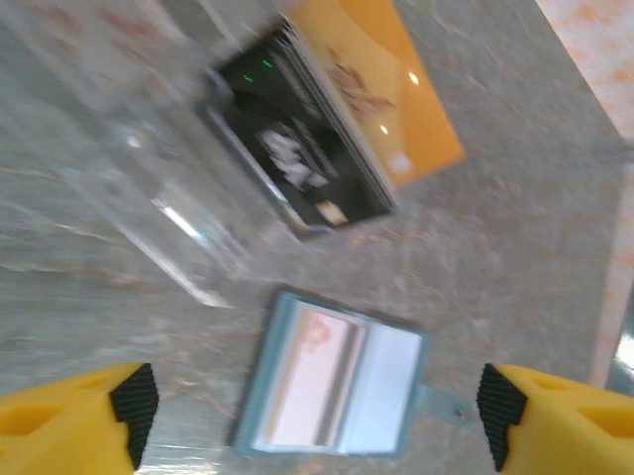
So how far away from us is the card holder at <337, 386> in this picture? The depth is 27.5 cm.
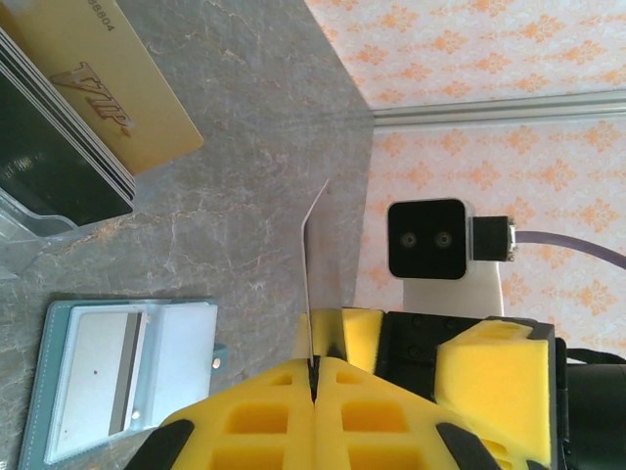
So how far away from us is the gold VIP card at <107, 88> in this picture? The depth is 14.8 cm.
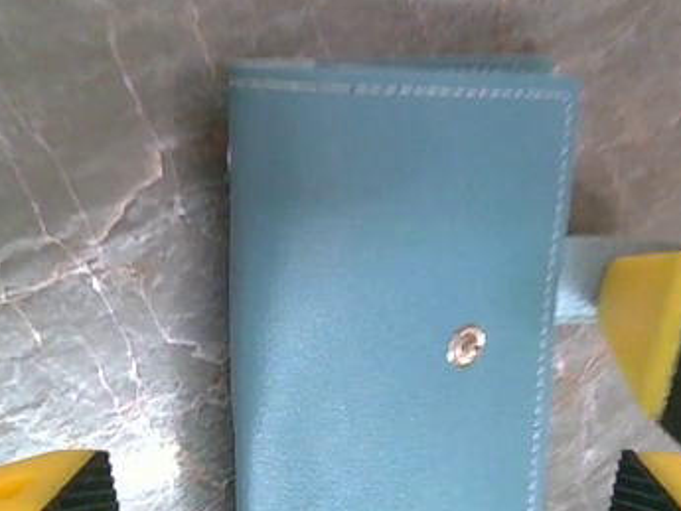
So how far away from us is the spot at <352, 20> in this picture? The depth is 14.6 cm.
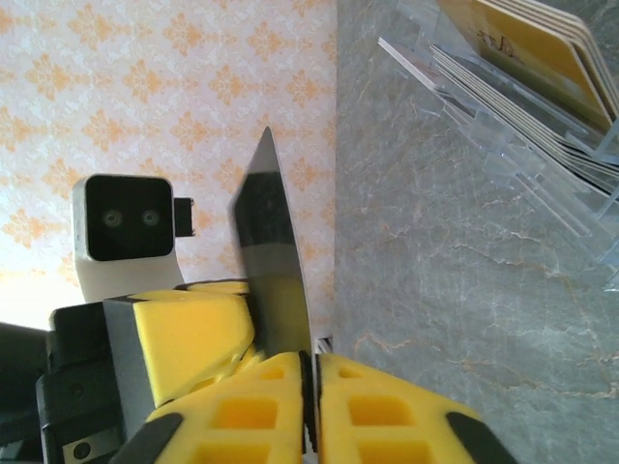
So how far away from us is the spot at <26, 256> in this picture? The depth is 56.7 cm.
